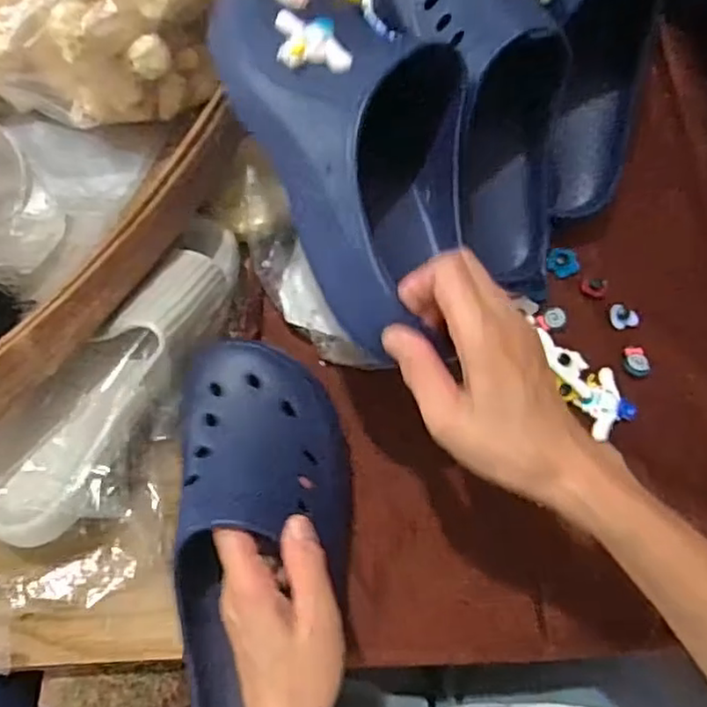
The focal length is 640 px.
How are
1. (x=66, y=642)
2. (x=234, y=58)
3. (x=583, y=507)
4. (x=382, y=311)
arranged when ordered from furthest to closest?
(x=66, y=642) > (x=234, y=58) > (x=382, y=311) > (x=583, y=507)

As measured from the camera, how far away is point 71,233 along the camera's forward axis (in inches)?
19.34

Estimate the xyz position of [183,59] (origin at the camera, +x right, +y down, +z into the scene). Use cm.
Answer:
(-12.3, -21.2, 46.3)

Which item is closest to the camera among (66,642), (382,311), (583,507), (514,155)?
(583,507)

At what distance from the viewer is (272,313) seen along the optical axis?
1.699 ft

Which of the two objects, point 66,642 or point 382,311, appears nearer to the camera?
point 382,311

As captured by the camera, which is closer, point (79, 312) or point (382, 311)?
point (382, 311)

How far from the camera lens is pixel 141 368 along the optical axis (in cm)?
42.2

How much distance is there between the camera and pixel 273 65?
37.3 centimetres

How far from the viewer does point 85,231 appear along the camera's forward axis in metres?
0.493

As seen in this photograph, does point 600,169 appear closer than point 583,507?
No

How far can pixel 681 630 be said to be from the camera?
0.325 meters

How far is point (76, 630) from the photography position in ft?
1.413

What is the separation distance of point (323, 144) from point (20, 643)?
0.372m

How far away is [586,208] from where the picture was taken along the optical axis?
534mm

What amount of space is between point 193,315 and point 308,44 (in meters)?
0.188

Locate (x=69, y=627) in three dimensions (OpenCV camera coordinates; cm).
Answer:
(-19.1, 18.5, 43.1)

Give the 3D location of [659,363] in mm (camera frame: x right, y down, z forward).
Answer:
(237, 8, 502)

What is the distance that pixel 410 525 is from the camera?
45.4 centimetres

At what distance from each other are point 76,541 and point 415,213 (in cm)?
32.1

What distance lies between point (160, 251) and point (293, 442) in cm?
17.1

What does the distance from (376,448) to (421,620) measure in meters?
0.120
